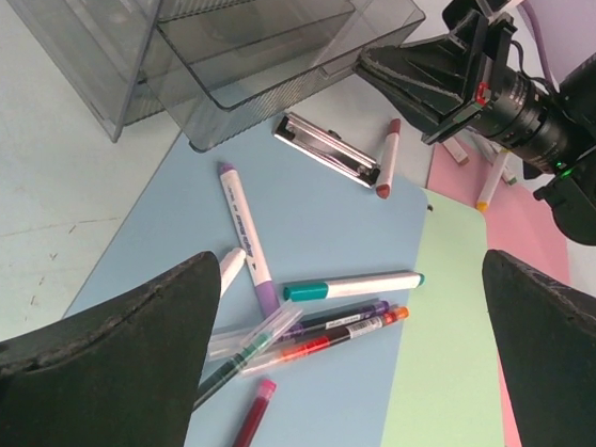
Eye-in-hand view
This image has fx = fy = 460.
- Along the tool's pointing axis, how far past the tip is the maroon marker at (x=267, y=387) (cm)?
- 1.3 cm
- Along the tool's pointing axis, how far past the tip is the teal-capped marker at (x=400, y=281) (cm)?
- 10.7 cm
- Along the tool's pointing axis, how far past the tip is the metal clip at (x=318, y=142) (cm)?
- 21.0 cm
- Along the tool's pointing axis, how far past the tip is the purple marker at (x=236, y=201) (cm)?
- 12.9 cm
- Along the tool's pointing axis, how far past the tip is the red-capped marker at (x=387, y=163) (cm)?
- 21.2 cm
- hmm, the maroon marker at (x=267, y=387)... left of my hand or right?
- left
